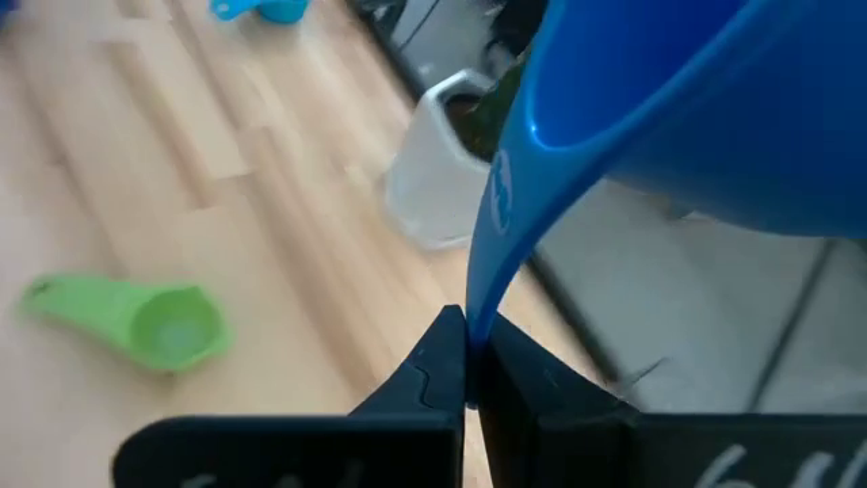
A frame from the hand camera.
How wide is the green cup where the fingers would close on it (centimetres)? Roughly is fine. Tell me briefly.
roughly 5 cm
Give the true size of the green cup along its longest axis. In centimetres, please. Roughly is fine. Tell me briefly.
around 13 cm
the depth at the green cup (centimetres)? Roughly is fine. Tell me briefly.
Approximately 32 cm.
